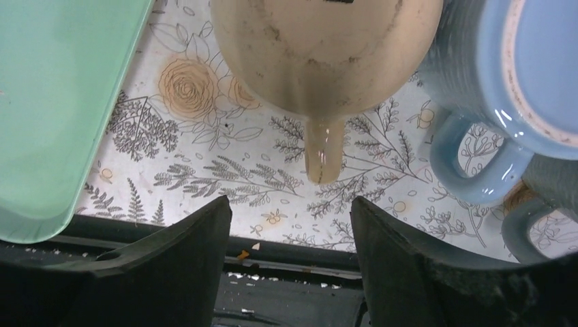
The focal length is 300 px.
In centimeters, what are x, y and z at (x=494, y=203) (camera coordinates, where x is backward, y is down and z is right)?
(-22.0, 2.7, 15.2)

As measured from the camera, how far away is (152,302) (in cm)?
6.9

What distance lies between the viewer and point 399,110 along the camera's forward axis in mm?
198

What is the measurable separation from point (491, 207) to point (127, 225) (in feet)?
0.927

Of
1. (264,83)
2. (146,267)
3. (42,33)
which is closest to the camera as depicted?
(146,267)

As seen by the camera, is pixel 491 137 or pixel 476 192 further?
pixel 491 137

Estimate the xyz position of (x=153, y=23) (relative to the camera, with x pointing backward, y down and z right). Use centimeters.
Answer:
(-18.3, -9.0, -8.7)

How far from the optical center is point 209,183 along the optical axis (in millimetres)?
218

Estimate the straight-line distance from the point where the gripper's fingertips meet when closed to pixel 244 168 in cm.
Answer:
7.4

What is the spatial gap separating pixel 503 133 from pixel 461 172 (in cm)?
5.1

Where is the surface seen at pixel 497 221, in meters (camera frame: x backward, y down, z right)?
(-0.225, 0.042, 0.159)

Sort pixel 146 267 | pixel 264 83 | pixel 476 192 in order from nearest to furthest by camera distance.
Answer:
1. pixel 146 267
2. pixel 264 83
3. pixel 476 192

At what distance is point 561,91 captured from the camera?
0.368 ft

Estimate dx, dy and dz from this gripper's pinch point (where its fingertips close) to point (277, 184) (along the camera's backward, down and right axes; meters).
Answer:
(-0.068, -0.006, -0.010)

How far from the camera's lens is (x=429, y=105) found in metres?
0.197

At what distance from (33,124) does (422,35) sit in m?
0.246

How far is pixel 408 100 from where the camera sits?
19.6cm

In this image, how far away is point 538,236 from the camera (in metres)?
0.228

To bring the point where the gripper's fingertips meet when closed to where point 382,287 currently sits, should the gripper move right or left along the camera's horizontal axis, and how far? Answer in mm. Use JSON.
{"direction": "right", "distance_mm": 31}

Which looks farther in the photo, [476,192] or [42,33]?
[42,33]

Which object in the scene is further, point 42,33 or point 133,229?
point 133,229

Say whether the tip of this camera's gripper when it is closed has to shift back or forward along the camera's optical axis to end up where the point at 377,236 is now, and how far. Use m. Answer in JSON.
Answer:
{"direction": "back", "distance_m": 0.047}

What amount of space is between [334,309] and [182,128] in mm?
193

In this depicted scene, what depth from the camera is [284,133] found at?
0.205 meters

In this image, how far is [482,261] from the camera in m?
0.069

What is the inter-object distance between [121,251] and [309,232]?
0.163 meters

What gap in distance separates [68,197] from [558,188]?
1.087 feet
